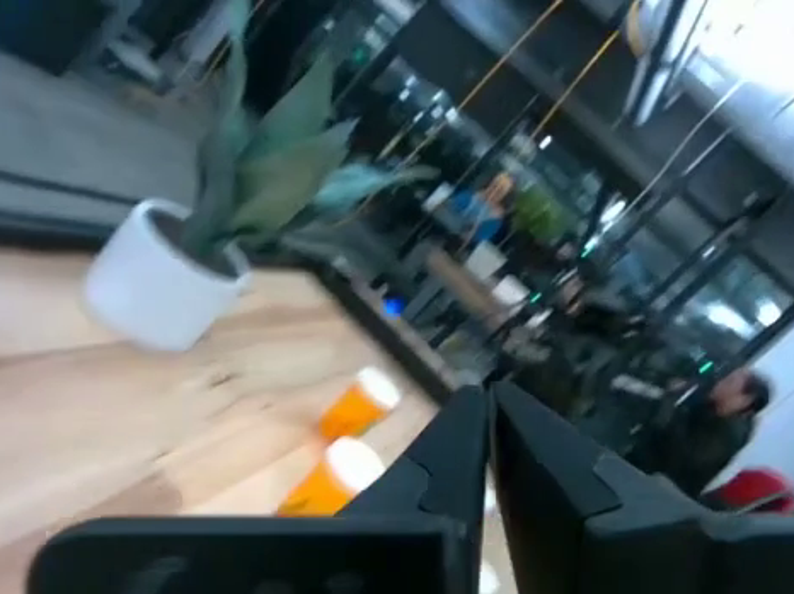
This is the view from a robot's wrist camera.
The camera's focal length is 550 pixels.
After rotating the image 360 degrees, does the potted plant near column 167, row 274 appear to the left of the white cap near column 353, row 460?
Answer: Yes
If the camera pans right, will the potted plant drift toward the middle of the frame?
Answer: No
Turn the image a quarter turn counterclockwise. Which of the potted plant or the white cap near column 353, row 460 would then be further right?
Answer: The white cap
